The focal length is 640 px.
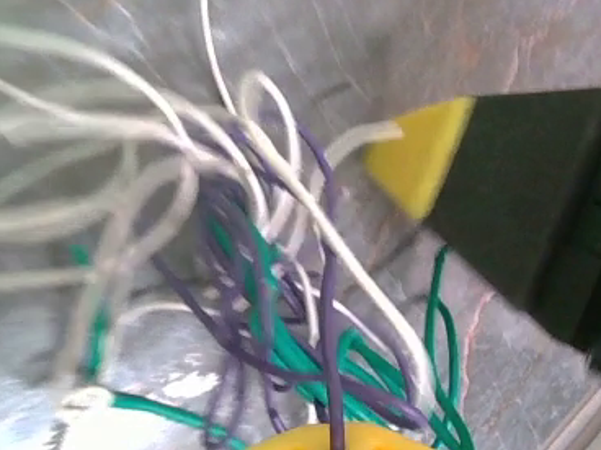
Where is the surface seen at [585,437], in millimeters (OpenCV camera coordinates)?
(133, 99, 292)

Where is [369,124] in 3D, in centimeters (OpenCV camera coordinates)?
(2.1, -3.1, 19.6)

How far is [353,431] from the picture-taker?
87 millimetres

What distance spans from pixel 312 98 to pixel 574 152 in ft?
0.23

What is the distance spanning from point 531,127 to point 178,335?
10.0 cm

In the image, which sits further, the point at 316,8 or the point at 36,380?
the point at 316,8

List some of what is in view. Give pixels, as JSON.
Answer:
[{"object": "purple wire", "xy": [329, 317]}]

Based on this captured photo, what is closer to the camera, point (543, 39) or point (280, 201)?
point (280, 201)

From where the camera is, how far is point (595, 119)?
0.15 meters

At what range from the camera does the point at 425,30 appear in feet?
0.69

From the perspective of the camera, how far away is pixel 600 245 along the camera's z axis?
0.491ft

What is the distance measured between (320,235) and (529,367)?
134mm

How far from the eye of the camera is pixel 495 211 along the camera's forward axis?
15.7cm

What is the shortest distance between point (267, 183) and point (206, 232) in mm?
21

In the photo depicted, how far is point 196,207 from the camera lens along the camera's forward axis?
15.9 centimetres

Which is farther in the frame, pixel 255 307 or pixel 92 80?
pixel 255 307

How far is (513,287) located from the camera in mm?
153

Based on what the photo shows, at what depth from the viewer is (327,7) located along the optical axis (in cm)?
18.4
